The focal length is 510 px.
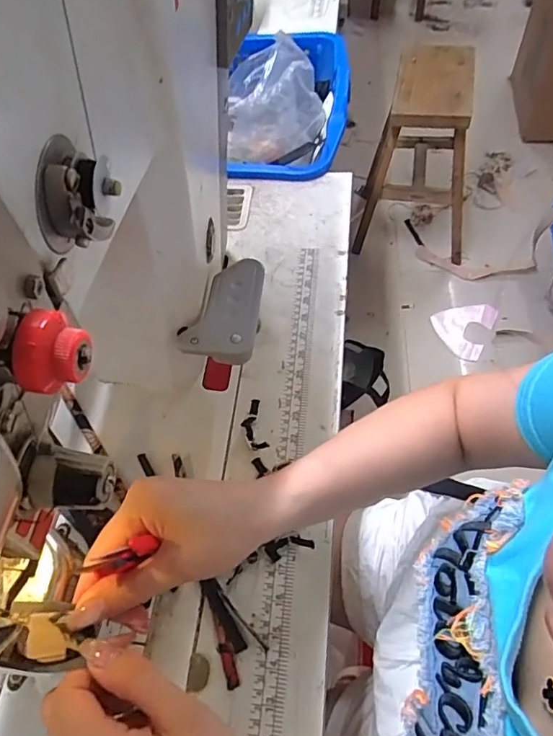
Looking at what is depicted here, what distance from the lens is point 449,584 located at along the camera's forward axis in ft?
1.019

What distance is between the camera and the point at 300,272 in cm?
62.6

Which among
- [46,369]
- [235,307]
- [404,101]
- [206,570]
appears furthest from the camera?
[404,101]

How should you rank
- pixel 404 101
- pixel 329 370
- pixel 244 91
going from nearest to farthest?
1. pixel 329 370
2. pixel 244 91
3. pixel 404 101

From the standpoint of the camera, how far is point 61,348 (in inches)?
5.24

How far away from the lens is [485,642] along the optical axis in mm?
271

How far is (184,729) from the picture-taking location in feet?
0.778

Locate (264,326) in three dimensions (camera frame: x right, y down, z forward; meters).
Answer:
(-0.014, -0.047, 0.592)

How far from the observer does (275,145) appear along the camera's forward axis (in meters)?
0.810

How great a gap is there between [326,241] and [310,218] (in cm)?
4.7

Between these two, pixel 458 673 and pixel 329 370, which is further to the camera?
pixel 329 370

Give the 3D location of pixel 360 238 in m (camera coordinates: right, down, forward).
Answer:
(0.271, -0.415, 1.655)

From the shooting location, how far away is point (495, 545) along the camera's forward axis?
283mm

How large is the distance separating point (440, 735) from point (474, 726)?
2.8cm

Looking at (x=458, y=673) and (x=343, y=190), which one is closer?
(x=458, y=673)

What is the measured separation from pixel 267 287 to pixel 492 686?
45.8cm

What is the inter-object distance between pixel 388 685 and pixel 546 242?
1.485m

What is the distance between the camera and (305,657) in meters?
0.406

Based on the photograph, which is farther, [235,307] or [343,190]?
[343,190]

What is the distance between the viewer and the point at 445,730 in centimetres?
27.7

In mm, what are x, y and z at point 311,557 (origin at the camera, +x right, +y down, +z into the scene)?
(31, 169, 448)

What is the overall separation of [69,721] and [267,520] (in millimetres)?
135

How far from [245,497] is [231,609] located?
17.9 centimetres
